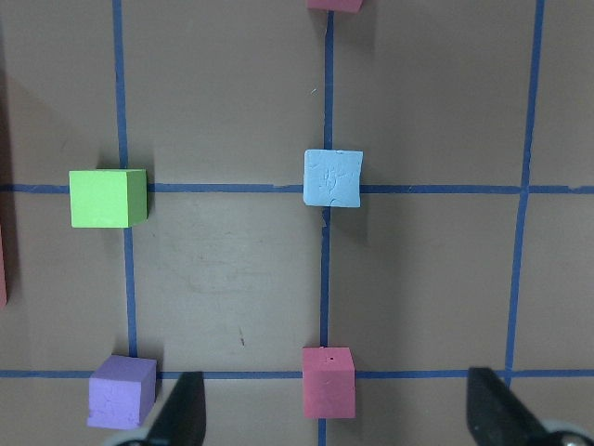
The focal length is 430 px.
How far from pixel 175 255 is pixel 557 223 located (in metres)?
0.469

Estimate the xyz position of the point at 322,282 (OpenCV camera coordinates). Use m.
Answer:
(0.029, 0.072, 0.533)

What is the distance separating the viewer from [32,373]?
0.544 meters

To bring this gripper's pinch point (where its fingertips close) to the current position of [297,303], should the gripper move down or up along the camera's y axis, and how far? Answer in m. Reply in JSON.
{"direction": "down", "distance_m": 0.040}

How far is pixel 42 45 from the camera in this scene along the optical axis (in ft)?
1.596

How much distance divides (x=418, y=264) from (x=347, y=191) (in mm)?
146

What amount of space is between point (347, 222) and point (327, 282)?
0.260 ft

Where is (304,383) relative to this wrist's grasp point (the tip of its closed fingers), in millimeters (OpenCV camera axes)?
(-6, 123, 330)

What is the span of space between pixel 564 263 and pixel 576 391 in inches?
6.90

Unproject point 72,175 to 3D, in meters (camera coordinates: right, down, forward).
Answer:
(-0.236, -0.052, 0.448)

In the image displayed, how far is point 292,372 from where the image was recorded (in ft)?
1.803

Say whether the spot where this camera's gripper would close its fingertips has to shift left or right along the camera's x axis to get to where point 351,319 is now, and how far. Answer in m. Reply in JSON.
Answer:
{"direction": "right", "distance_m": 0.053}

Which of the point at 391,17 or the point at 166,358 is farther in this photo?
the point at 166,358

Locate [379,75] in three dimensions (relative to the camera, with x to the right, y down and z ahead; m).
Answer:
(0.092, -0.173, 0.499)

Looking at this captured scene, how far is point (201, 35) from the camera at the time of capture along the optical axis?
1.604 ft

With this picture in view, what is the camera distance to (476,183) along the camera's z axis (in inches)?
20.42

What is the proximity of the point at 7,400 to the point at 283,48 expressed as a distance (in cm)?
55.9

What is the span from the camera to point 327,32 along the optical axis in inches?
19.33

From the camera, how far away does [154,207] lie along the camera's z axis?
516 mm

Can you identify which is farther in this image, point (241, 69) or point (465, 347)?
point (465, 347)

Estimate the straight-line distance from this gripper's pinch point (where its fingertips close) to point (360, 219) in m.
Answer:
0.373

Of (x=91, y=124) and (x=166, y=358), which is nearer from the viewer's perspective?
(x=91, y=124)

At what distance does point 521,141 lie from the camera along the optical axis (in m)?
0.512

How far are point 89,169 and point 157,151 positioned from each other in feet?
0.272

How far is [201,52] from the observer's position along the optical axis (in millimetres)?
491
